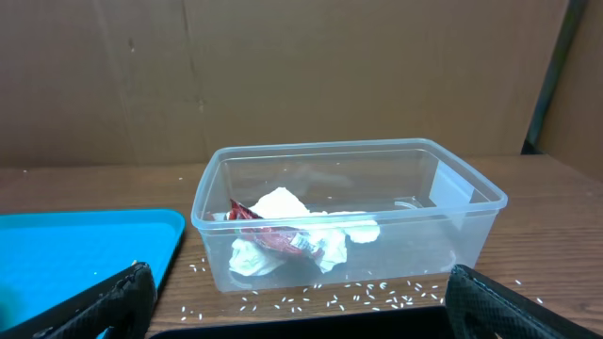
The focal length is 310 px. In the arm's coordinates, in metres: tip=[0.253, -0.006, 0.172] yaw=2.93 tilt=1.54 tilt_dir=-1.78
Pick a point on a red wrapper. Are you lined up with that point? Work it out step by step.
Red wrapper: at (285, 240)
Where the gripper would land if lowered vertically: below the picture
Offset right in the picture ≈ -0.015 m
Offset up in the picture ≈ 0.165 m
Picture right, in the arm's axes = (cos(yaw), sin(yaw)) = (cos(2.93), sin(2.93)) = (-0.978, 0.210)
Picture up, in the arm's axes = (-sin(yaw), cos(yaw)) = (-0.210, -0.978)
Move = offset right × picture right + offset up × picture up = -0.015 × (-0.978, 0.210) + 0.165 × (-0.210, -0.978) = (-0.020, -0.165) m
Target = tip + move = (0.253, -0.006) + (-0.020, -0.165) = (0.233, -0.171) m
Distance to move = √((-0.020)² + (-0.165)²) = 0.166 m
Lined up (within 0.02 m)? 0.166 ≥ 0.02, so no
